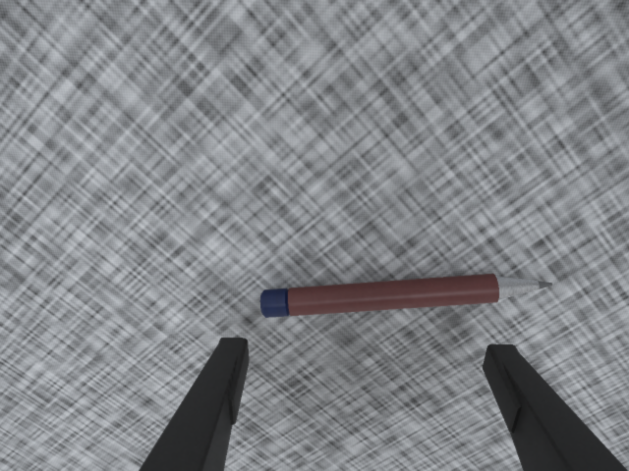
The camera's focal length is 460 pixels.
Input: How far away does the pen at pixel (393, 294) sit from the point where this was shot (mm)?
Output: Somewhere near 150 millimeters.
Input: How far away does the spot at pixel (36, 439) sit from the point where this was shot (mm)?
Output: Somewhere near 200 millimeters.
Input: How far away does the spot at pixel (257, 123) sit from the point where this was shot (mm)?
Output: Somewhere near 135 millimeters.
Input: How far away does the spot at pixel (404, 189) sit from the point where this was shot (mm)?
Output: Somewhere near 143 millimeters.
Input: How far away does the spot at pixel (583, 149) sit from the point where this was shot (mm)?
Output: Somewhere near 135 millimeters.
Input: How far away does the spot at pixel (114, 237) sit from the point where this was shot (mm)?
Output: Somewhere near 154 millimeters.
